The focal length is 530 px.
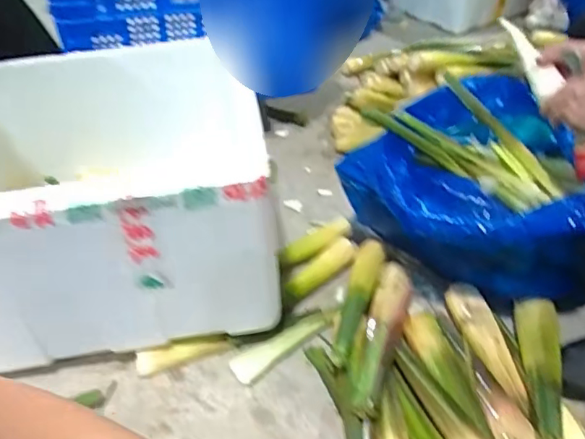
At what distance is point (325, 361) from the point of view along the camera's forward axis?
0.81 m

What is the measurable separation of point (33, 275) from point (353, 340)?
45.0 centimetres

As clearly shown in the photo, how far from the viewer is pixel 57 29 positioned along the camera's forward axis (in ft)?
3.57

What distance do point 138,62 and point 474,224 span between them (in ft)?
2.01

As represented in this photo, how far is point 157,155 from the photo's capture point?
1085 millimetres

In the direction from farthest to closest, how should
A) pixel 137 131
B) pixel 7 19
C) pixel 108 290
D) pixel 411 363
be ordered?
pixel 137 131, pixel 7 19, pixel 411 363, pixel 108 290

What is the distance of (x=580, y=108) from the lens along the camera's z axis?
2.266 ft

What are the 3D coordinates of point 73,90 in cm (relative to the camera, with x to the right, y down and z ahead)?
(-39.3, -23.0, 97.3)

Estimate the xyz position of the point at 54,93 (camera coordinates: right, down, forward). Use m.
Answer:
(-0.427, -0.225, 0.974)

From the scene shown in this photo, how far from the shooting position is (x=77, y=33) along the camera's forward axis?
3.540ft

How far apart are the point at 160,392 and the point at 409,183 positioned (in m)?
0.49

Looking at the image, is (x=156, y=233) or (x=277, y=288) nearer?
(x=156, y=233)

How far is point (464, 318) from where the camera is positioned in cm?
84.7

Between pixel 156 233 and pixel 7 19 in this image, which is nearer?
pixel 156 233

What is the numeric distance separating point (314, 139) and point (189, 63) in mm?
431

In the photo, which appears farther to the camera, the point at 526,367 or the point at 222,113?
the point at 222,113

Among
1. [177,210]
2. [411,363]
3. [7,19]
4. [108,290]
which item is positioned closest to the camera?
[177,210]

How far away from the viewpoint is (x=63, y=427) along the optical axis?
0.25 m

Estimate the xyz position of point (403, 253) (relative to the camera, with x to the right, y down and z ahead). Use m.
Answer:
(0.211, 0.065, 1.007)

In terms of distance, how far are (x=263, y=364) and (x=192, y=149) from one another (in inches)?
18.76

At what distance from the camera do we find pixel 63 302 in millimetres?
701

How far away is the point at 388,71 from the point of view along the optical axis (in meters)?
1.37

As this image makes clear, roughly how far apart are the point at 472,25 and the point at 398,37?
25.0 centimetres
